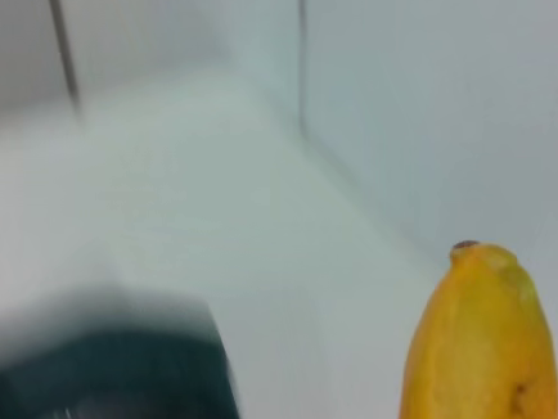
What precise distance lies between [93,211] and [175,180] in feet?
0.235

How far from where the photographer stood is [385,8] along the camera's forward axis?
537mm

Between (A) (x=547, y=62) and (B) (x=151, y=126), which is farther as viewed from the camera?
(B) (x=151, y=126)

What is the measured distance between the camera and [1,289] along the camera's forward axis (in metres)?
0.544

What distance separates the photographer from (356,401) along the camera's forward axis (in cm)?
48.8

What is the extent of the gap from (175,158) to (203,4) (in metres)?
0.209

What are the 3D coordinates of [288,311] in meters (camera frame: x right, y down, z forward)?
(0.007, 0.071, 0.537)

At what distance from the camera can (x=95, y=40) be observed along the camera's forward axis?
1.024 m

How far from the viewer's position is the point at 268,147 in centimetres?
67.3

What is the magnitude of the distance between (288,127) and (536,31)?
0.960 feet

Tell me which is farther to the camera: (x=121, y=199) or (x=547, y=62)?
(x=121, y=199)

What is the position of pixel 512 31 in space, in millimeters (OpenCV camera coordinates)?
(134, -102, 448)

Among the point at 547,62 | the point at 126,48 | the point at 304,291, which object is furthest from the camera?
the point at 126,48

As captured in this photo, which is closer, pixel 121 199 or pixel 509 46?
pixel 509 46

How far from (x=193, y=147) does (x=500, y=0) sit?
30.9 centimetres

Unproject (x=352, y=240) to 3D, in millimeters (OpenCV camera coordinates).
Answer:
(56, 24, 586)

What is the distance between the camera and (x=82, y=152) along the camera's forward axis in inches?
25.98

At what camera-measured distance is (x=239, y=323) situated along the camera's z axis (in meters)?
0.529

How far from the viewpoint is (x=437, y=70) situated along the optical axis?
51.7cm

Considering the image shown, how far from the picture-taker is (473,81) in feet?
1.612

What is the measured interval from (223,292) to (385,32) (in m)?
0.216

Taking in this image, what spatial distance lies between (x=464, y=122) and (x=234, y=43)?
313mm

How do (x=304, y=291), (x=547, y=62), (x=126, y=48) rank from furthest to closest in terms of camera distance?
(x=126, y=48) > (x=304, y=291) > (x=547, y=62)
